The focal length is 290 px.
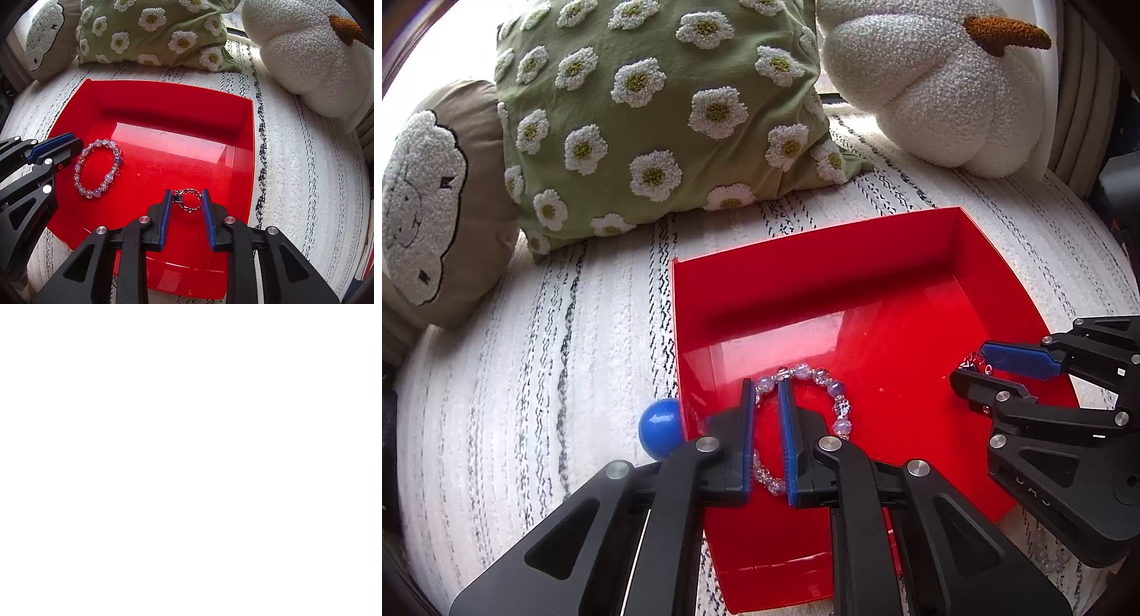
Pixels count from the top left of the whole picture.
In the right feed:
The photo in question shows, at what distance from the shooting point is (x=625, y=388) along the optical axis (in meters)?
0.183

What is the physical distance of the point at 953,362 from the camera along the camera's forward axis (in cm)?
16.1

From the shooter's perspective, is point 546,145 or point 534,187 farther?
point 534,187

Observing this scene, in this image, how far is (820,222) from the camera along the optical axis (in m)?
0.242

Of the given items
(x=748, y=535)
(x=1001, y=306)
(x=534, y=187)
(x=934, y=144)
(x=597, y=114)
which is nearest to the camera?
(x=748, y=535)

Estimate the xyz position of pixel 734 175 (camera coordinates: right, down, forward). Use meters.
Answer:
(-0.021, -0.118, 0.227)

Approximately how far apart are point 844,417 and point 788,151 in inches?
8.22

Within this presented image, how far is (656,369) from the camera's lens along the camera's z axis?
189 mm

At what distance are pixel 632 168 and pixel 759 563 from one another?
294 millimetres

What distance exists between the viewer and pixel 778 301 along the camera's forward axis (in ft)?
0.642

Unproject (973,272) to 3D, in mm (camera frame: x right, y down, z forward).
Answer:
(157, -31, 170)

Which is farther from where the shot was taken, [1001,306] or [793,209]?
[793,209]

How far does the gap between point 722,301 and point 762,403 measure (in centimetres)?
6.9

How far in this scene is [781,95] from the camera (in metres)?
0.197

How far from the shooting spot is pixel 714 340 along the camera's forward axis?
191 millimetres

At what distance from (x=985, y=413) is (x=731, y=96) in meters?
0.271

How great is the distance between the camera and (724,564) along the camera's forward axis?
81 millimetres
